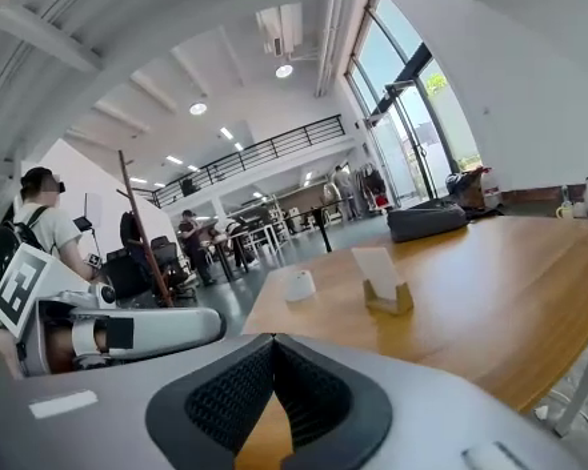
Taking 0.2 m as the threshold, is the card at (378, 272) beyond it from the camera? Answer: Yes.
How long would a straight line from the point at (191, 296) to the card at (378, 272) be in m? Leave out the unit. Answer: 3.20
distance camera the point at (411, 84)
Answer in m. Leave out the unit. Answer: 3.03
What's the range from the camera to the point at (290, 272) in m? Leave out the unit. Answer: 0.98
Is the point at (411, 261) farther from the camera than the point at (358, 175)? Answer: No.
